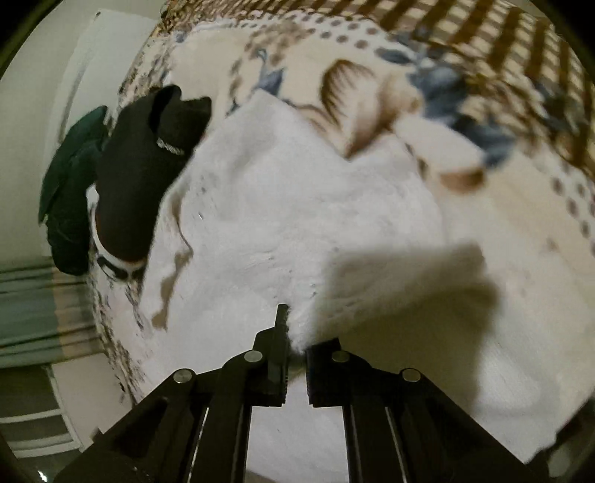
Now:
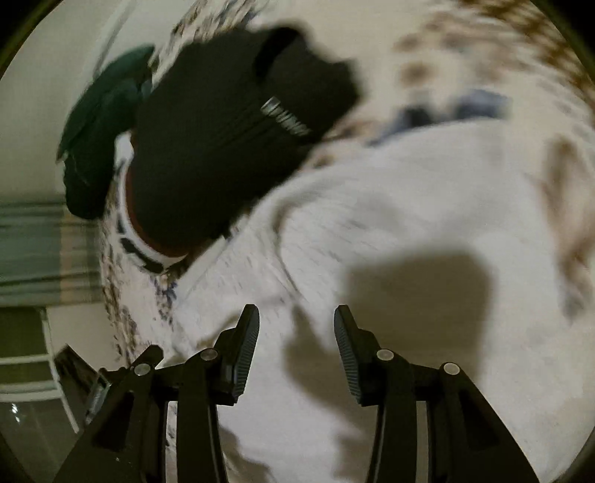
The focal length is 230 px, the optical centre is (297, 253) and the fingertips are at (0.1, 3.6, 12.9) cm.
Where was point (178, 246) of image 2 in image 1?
[134, 254]
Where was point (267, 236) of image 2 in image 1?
[169, 219]
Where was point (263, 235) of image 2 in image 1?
[167, 219]
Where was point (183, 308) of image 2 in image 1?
[143, 300]
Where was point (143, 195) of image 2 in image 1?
[106, 221]
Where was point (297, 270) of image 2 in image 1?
[189, 235]
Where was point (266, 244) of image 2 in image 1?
[169, 224]
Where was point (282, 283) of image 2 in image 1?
[181, 246]
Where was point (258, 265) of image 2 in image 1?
[167, 239]
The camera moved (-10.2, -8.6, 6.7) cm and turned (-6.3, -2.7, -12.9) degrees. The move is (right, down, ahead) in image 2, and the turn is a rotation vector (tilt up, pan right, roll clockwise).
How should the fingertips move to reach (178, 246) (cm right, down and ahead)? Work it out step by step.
Match in image 1: (134, 254)
Lens distortion: too large to triangulate
Estimated depth ≈ 25.0 cm
Right of the camera ≈ -14.3 cm
Down from the camera ≈ -0.9 cm
Offset = (right, down, depth) − fingertips = (-14.3, -0.9, 25.0) − (0.1, 3.6, 12.9) = (-14.4, -4.5, 12.1) cm
If I closed now, would that point be between the fingertips? no
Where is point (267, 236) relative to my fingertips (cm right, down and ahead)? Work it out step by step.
Match in image 1: (169, 219)
Lens distortion: too large to triangulate
Estimated depth ≈ 17.6 cm
Right of the camera = (x − centre x) × depth ÷ focal length = (267 − 297) × 17.6 ÷ 230 = -2.3 cm
Down from the camera = (y − centre y) × depth ÷ focal length = (236 − 253) × 17.6 ÷ 230 = -1.3 cm
Offset = (right, down, depth) − fingertips = (-2.3, -1.3, 17.6) − (0.1, 3.6, 12.9) = (-2.4, -4.9, 4.7) cm
If I closed now, would that point be between the fingertips? no
